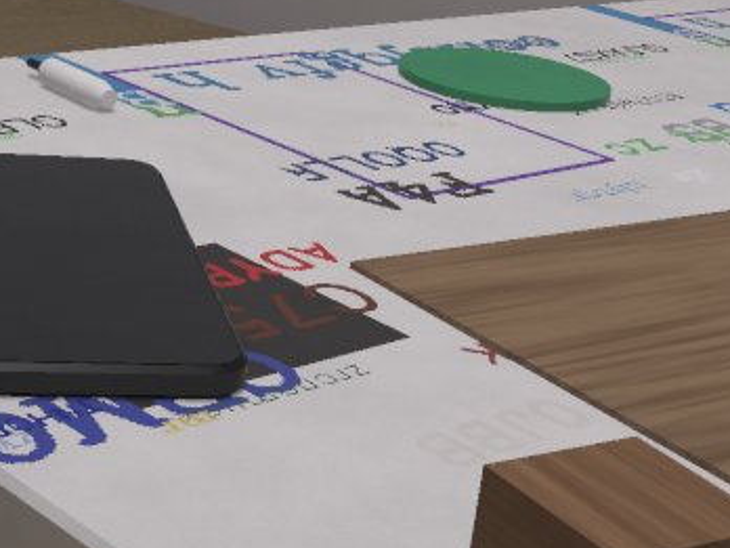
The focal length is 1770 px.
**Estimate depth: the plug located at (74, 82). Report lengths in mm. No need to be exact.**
607 mm

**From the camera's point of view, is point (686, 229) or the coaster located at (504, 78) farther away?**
the coaster located at (504, 78)

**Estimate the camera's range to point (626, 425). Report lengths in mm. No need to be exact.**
410 mm

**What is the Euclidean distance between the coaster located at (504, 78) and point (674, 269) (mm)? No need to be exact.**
212 mm

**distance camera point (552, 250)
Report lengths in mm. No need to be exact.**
517 mm

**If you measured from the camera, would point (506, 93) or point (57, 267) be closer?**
point (57, 267)

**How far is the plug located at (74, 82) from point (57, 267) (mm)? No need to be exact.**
186 mm

